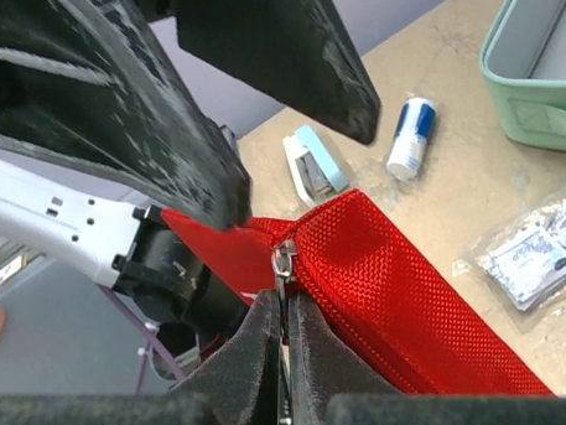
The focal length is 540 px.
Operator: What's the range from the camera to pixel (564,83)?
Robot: ~38.4cm
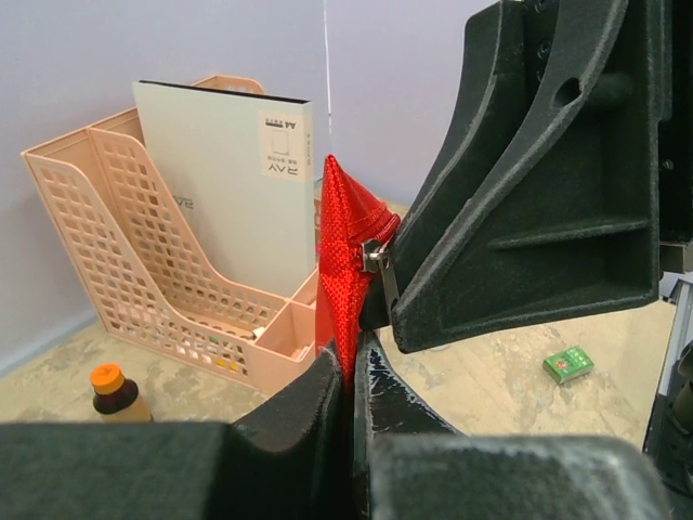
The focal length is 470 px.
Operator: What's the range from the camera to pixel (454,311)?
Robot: ~12.2cm
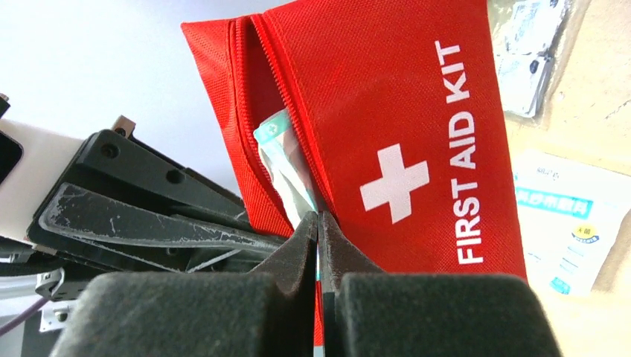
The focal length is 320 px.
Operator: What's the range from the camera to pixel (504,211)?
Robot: ~14.4cm
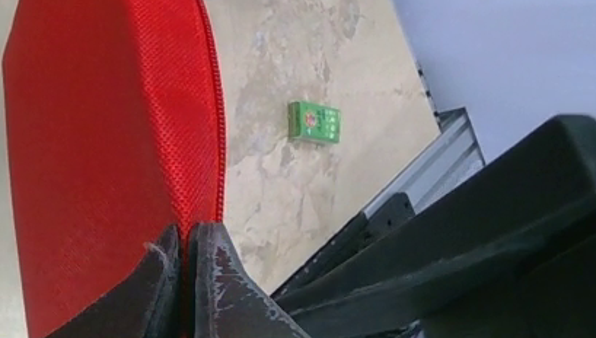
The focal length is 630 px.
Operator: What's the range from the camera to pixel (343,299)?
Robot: ~17.4cm
